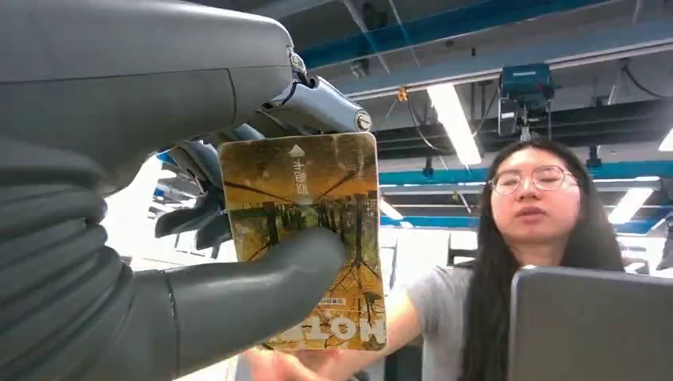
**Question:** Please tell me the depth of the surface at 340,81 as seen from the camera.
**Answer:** The distance from the camera to the surface at 340,81 comes out to 312 cm.

